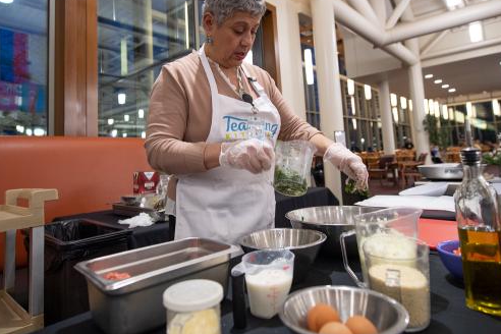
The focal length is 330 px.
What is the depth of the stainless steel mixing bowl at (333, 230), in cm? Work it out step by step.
Edges: (292, 210), (377, 209)
Real span: about 26.7 cm
Apparent span = sqrt((377 - 292)^2 + (210 - 209)^2) = 85 px
Distance = focal length * real span / apparent span = 330 * 26.7 / 85 = 103.7 cm
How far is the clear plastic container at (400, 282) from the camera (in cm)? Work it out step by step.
Edges: (403, 237), (407, 332)
Real span: about 16.9 cm
Apparent span = sqrt((407 - 403)^2 + (332 - 237)^2) = 95 px
Distance = focal length * real span / apparent span = 330 * 16.9 / 95 = 58.7 cm
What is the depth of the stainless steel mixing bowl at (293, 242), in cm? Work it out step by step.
Edges: (244, 236), (307, 273)
Real span: about 20.2 cm
Apparent span = sqrt((307 - 244)^2 + (273 - 236)^2) = 73 px
Distance = focal length * real span / apparent span = 330 * 20.2 / 73 = 91.3 cm
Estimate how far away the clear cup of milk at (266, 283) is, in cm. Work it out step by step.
Edges: (265, 249), (265, 319)
Real span: about 13.2 cm
Apparent span = 319 - 249 = 70 px
Distance = focal length * real span / apparent span = 330 * 13.2 / 70 = 62.2 cm
